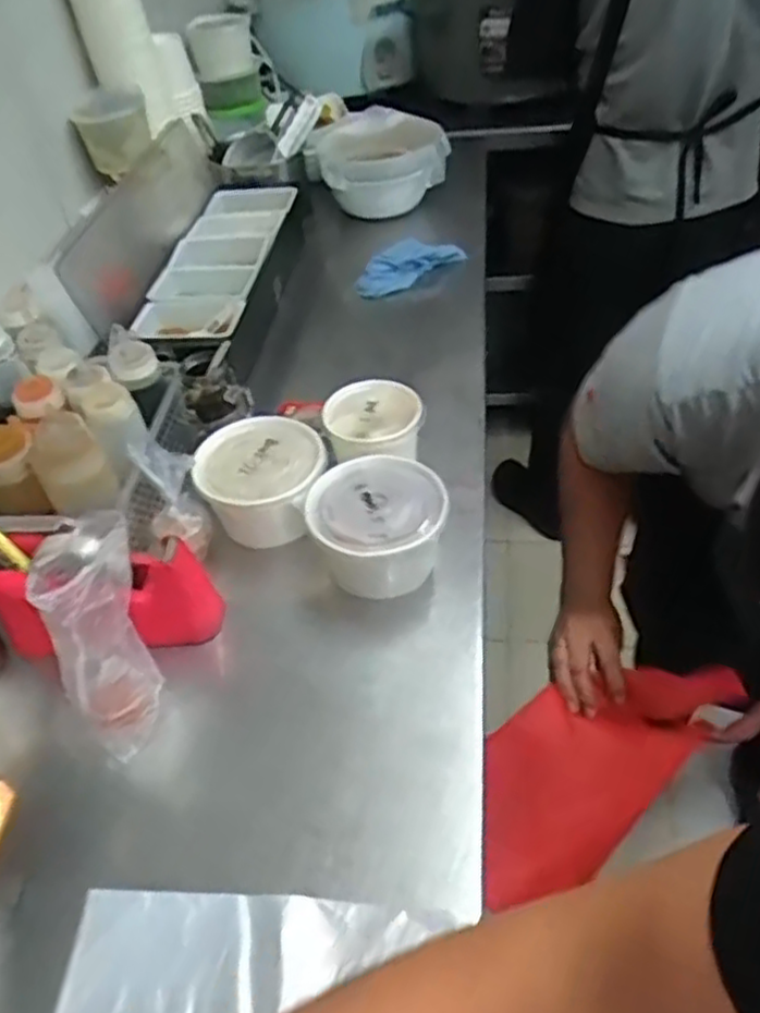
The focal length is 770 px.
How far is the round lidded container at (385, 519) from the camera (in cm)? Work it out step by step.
Edge pixels: (303, 512), (448, 512)
Real size ≈ 14.3 cm
Apparent size = 448 - 303 = 145 px
Depth = focal length · real size / apparent size = 770 · 14.3 / 145 = 75.9 cm
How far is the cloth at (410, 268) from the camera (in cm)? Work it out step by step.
Edge pixels: (358, 294), (454, 244)
Real size ≈ 16.6 cm
Apparent size = √((454 - 358)² + (294 - 244)²) = 108 px
Depth = focal length · real size / apparent size = 770 · 16.6 / 108 = 118.4 cm
